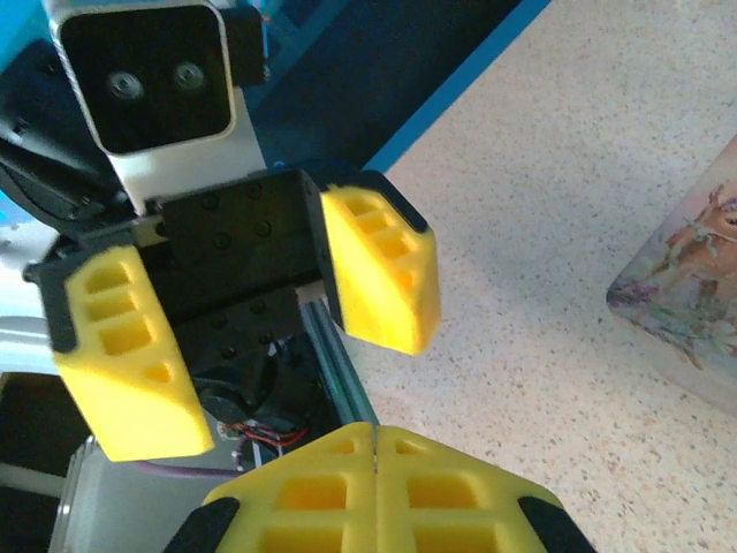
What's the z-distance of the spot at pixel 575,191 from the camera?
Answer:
Roughly 39.7 cm.
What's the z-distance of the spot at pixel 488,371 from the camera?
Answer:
Roughly 36.2 cm.
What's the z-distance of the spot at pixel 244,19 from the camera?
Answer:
Roughly 13.3 cm.
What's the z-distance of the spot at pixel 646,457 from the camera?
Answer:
Roughly 26.2 cm.
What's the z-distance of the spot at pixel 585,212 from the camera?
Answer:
Roughly 37.8 cm.
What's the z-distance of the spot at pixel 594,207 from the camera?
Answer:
Roughly 37.5 cm.
